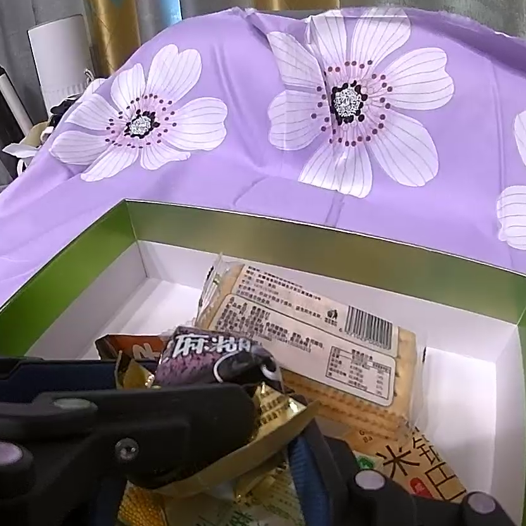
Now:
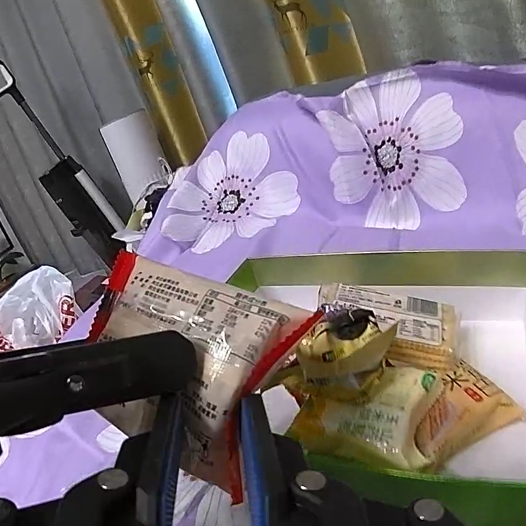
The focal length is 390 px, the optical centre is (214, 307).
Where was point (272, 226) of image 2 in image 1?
[184, 160]
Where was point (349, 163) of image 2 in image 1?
[295, 101]
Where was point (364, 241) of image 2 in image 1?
[295, 200]
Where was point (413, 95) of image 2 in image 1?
[397, 41]
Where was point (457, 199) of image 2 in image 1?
[424, 174]
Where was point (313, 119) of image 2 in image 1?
[262, 41]
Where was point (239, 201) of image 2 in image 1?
[152, 125]
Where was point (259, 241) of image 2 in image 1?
[163, 176]
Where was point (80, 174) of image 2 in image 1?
[0, 78]
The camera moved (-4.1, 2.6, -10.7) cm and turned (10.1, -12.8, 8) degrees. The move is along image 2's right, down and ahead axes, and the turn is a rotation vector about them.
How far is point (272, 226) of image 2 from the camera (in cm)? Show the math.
In image 1: (184, 160)
Lens distortion: too large to triangulate
Depth ≈ 59.2 cm
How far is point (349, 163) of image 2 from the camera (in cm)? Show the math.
In image 1: (295, 101)
Lens distortion: too large to triangulate
Depth ≈ 49.6 cm
